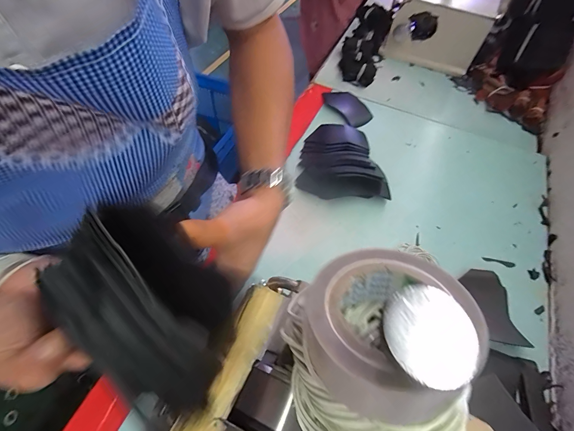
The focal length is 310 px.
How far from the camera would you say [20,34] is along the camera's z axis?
14.9 cm

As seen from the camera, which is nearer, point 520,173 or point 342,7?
point 520,173

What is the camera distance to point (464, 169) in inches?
24.58

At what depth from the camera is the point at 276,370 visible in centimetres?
27.6

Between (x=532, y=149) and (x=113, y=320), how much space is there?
0.839 metres

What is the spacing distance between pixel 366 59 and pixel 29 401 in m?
1.456

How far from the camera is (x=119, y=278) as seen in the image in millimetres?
178

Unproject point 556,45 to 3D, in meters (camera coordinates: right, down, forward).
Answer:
(0.635, -0.399, 0.721)

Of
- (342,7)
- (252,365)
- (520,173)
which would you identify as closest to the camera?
(252,365)

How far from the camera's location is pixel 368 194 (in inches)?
21.61

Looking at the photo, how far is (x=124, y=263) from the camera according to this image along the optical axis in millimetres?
177

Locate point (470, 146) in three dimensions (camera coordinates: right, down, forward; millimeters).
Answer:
(386, -144, 644)

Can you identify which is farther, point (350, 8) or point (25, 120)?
point (350, 8)

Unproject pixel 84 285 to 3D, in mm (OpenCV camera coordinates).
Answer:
(-122, 42, 185)

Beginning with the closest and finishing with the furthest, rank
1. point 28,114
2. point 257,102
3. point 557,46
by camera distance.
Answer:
point 28,114, point 257,102, point 557,46

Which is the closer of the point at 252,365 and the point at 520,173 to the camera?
the point at 252,365

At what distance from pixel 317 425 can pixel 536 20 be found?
102.4 cm

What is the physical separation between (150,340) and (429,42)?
94.5 centimetres

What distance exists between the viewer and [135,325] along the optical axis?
17.6 cm

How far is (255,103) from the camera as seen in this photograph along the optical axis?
31.7 cm

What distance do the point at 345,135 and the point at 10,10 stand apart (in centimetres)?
57.1

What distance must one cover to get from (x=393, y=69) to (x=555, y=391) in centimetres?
75.9

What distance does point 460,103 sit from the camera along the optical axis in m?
0.765
